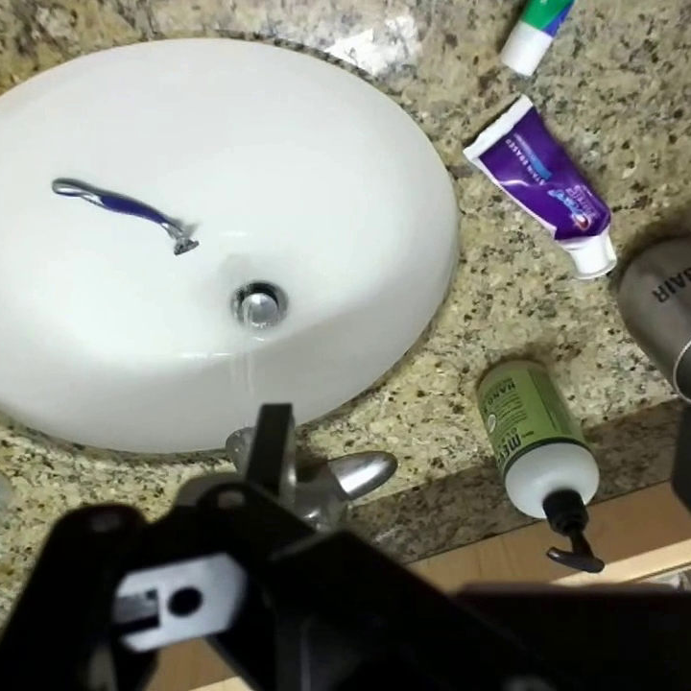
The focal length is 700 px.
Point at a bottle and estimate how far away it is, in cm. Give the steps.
Pixel: (530, 414)
Opposite edges: (503, 482), (590, 453)
Size in pixels = sqrt((590 - 503)**2 + (482 - 453)**2) = 92 px
True size ~ 6.6 cm
Depth = focal length * true size / size in pixels = 700 * 6.6 / 92 = 50.2 cm
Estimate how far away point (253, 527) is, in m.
0.107
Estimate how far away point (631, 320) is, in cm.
51.6
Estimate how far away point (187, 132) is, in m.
0.465
